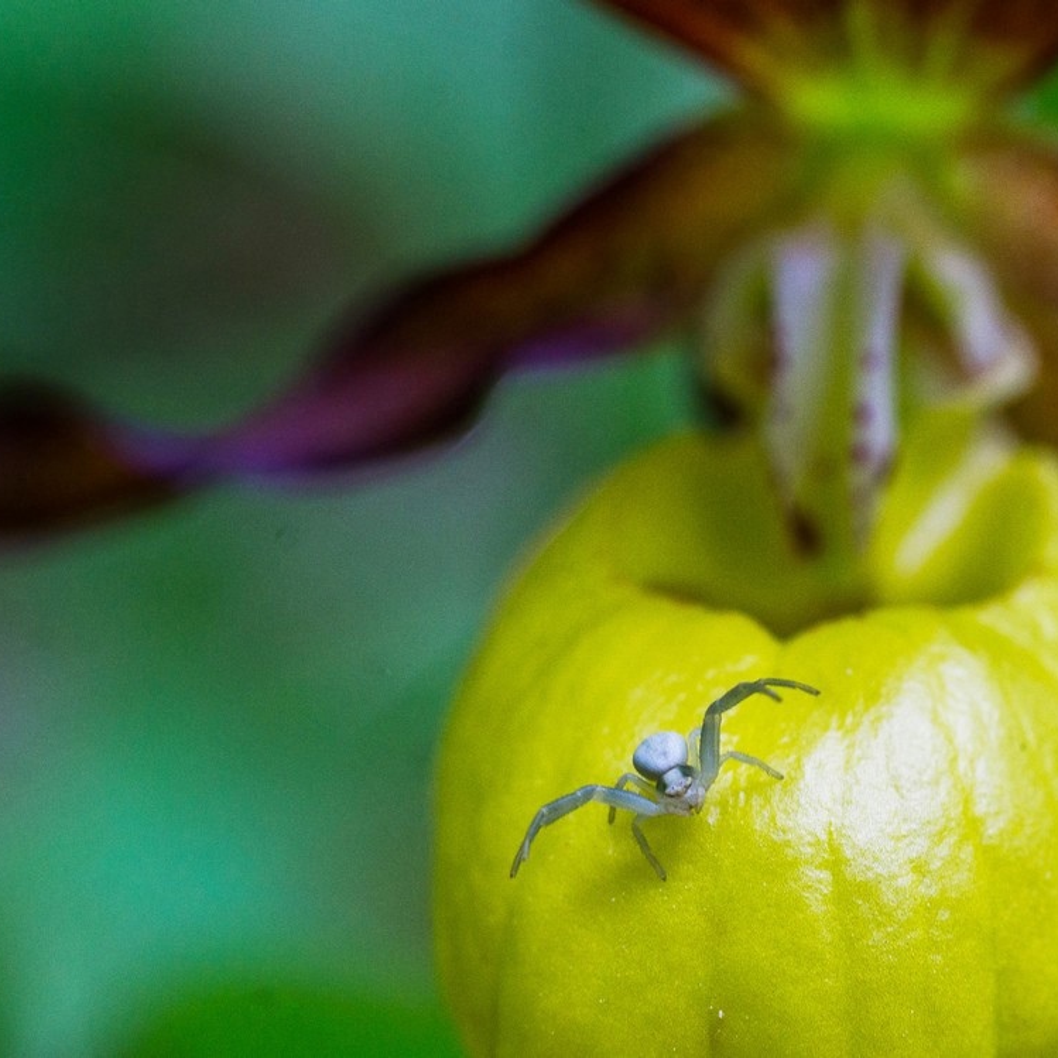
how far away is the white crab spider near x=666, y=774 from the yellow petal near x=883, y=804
0.7 centimeters
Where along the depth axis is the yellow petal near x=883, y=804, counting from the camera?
7.8 centimeters
